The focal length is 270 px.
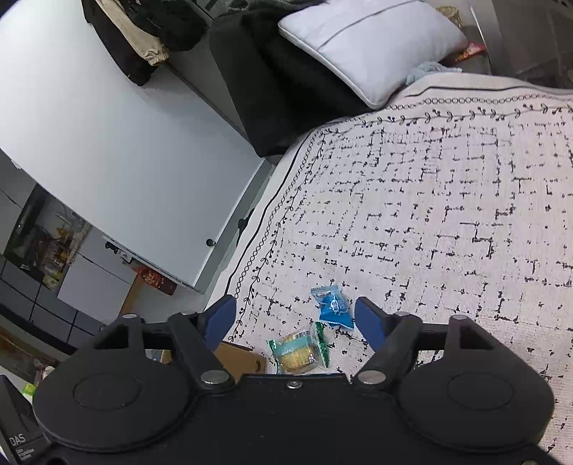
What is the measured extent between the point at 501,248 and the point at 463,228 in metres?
0.053

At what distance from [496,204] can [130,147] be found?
143.8cm

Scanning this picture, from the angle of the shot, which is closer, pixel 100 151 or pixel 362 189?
pixel 362 189

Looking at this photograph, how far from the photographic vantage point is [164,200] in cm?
127.6

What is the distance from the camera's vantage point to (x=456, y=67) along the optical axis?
426 mm

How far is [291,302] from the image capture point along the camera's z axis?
369mm

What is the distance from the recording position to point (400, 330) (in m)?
0.080

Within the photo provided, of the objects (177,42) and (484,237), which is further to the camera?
(177,42)

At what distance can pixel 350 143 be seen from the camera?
45.7 cm

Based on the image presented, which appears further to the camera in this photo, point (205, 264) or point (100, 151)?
point (205, 264)

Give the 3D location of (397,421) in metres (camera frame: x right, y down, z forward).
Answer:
(0.021, 0.037, 0.041)

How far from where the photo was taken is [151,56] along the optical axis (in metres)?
0.886

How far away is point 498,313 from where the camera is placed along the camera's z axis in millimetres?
182

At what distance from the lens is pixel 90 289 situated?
189.2 cm

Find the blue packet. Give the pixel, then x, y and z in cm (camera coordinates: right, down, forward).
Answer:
(333, 306), at (4.5, 7.9, 29.1)

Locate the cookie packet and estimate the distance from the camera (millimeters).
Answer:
(299,352), 298 millimeters

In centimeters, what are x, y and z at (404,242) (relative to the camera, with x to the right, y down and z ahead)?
(13.2, 0.8, 29.9)

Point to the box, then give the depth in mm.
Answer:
[244,360], 316 mm

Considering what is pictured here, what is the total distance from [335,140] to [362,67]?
0.158 m

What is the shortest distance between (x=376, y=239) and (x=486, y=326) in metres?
0.176
